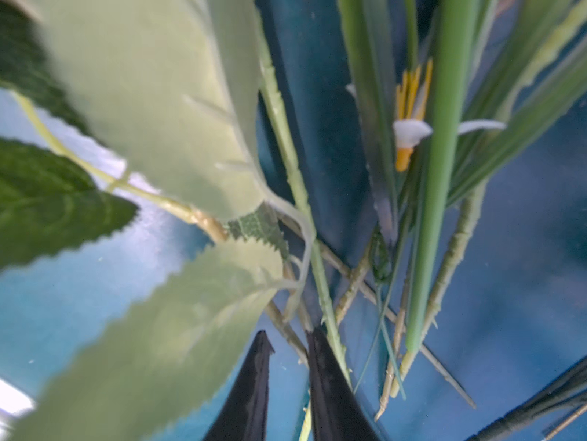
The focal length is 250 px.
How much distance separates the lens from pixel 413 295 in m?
0.089

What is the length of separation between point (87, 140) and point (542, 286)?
0.769 ft

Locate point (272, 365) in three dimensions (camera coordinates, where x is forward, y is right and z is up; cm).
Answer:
(12.7, -1.1, -6.8)

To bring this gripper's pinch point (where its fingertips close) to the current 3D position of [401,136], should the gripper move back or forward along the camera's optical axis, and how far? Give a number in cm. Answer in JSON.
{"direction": "back", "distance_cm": 3.4}

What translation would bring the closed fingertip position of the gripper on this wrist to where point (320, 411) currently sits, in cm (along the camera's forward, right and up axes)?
(-2.6, 1.1, -0.3)

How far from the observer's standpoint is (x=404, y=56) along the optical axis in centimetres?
7.1

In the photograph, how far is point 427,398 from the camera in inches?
7.22

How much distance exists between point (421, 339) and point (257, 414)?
76mm

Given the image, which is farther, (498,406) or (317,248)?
(498,406)

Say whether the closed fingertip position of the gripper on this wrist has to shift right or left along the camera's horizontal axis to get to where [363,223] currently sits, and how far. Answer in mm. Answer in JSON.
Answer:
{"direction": "right", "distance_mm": 32}

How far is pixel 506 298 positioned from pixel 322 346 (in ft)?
0.432

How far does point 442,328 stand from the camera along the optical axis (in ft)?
0.490

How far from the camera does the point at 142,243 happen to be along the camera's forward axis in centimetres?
8.5

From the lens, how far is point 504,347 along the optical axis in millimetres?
179

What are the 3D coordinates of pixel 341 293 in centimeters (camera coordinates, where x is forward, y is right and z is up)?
(11.5, 2.2, -3.1)

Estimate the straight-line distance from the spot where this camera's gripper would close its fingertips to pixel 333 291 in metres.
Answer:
0.033

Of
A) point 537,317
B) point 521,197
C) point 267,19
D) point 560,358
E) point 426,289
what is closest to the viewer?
point 267,19

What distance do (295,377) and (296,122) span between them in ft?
0.401

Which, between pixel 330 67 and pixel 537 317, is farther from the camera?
pixel 537 317

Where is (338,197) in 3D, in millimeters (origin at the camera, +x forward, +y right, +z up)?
(94, 17, 8)

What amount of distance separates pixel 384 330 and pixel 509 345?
118 millimetres

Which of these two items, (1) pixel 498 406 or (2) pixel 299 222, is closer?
(2) pixel 299 222

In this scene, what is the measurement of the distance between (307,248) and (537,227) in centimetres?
12.6

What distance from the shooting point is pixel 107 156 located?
6.9 cm

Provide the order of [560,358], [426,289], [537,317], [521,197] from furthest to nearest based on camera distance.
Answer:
1. [560,358]
2. [537,317]
3. [521,197]
4. [426,289]

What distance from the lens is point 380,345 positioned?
0.459ft

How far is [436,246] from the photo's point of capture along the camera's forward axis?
0.075 metres
